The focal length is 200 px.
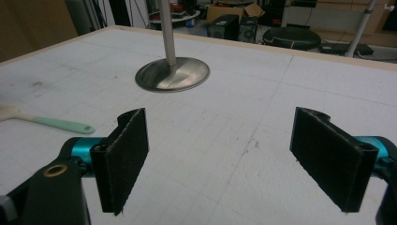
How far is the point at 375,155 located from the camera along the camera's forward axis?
6.4 cm

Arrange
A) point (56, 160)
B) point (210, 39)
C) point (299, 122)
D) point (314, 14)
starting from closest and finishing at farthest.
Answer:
1. point (56, 160)
2. point (299, 122)
3. point (210, 39)
4. point (314, 14)

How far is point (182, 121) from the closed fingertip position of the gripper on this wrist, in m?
0.180

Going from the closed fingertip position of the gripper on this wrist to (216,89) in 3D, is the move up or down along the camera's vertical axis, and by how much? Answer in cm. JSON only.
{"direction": "up", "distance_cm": 4.5}

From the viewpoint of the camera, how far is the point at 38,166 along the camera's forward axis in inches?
9.37

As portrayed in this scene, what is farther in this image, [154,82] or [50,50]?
[50,50]

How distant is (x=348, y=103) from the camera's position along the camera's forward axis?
0.302 meters

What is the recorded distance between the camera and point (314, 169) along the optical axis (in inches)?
3.41

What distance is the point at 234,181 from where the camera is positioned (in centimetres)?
21.0

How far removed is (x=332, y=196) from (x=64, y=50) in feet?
2.168

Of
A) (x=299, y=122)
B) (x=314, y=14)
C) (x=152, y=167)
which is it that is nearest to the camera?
(x=299, y=122)

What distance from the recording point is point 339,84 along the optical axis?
343 millimetres

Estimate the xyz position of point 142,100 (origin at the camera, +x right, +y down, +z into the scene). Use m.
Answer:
(-0.093, -0.019, 0.335)

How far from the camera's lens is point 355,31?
165.4 centimetres

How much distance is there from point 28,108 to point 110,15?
4.322 feet

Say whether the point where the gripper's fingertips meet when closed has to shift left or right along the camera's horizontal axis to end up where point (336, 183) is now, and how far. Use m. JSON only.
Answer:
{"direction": "right", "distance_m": 0.042}

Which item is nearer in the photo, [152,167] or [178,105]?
[152,167]

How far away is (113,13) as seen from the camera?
1439 mm

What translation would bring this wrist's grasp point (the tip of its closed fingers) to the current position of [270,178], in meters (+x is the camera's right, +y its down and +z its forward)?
(0.065, 0.062, 0.098)

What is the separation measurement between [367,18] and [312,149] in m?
1.946

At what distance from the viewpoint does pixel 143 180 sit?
8.49 inches

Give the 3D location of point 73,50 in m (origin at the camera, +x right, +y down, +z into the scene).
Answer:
(-0.338, -0.168, 0.547)

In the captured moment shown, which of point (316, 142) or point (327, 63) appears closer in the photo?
point (316, 142)

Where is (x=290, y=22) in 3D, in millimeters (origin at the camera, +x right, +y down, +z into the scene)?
(874, -844, 1916)

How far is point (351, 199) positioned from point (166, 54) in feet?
1.174

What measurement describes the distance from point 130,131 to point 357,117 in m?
0.312

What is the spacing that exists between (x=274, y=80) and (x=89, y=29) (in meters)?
2.436
